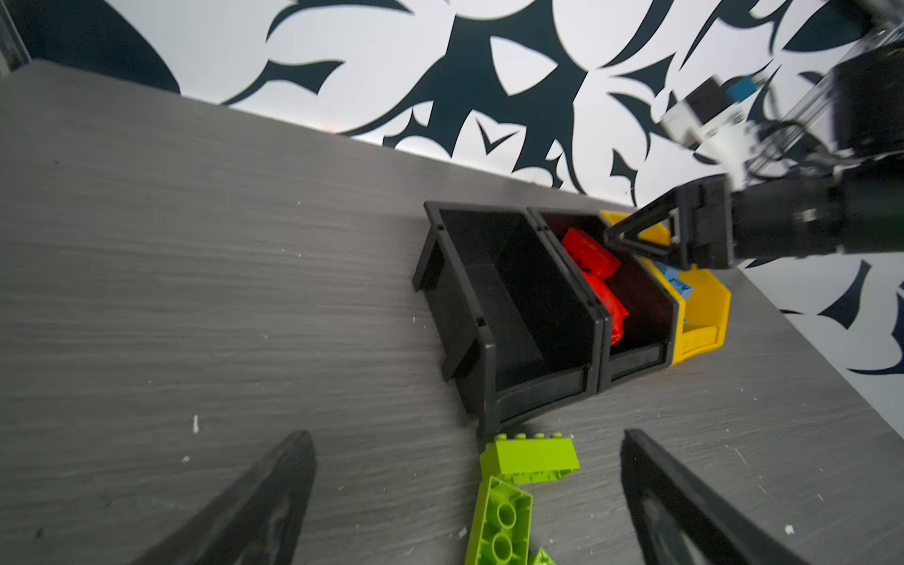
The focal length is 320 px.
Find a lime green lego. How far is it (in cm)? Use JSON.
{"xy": [500, 526], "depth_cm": 19.5}
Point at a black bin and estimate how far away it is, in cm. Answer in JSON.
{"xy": [519, 326], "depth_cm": 33.3}
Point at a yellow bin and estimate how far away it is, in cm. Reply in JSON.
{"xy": [704, 310], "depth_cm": 40.2}
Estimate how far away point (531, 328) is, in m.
0.329
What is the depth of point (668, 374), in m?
0.373
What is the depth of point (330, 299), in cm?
28.0
